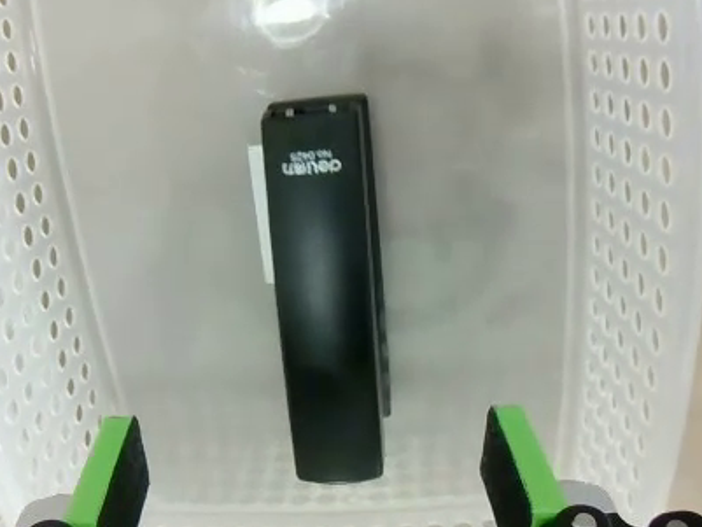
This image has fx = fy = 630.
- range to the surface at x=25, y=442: 189 mm.
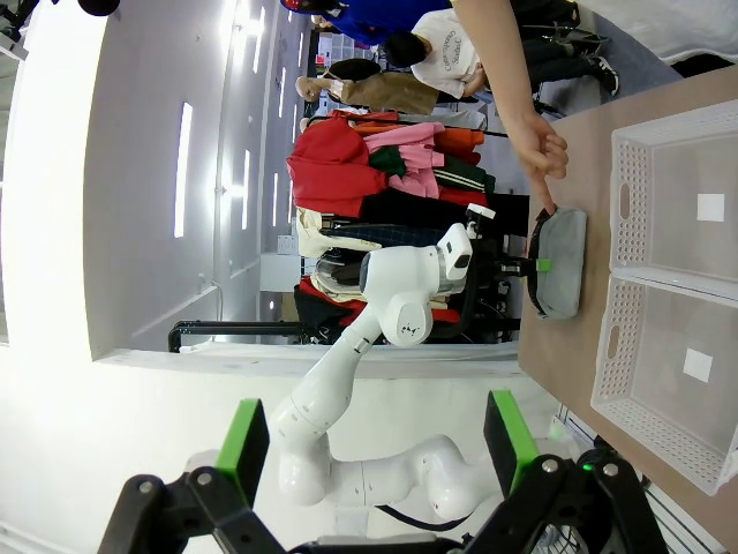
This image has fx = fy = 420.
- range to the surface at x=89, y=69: 1530 mm.
